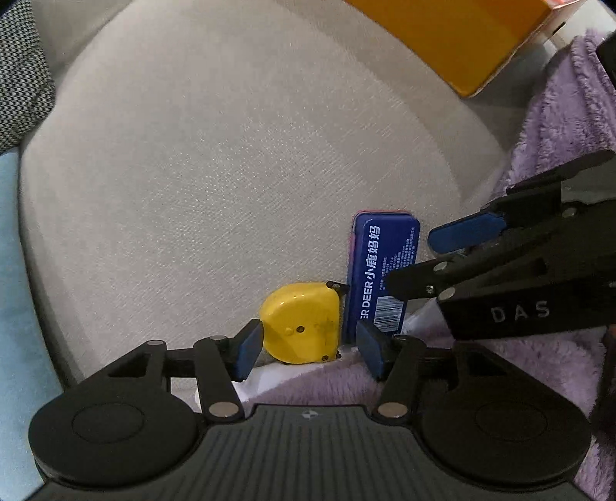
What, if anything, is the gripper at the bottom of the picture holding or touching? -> Its fingers are around the lower part of a small rounded item, but it isn't clear whether they are touching it.
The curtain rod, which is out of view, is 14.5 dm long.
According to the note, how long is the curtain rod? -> 14.5 dm
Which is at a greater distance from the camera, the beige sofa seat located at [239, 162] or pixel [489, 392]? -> the beige sofa seat located at [239, 162]
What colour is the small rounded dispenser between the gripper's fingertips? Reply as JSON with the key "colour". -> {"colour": "yellow"}
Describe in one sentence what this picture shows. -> Two black robotic grippers reach towards a yellow rounded item and a dark blue case with white lettering on a greyish-beige cushioned seat, with a purple fluffy fabric alongside.
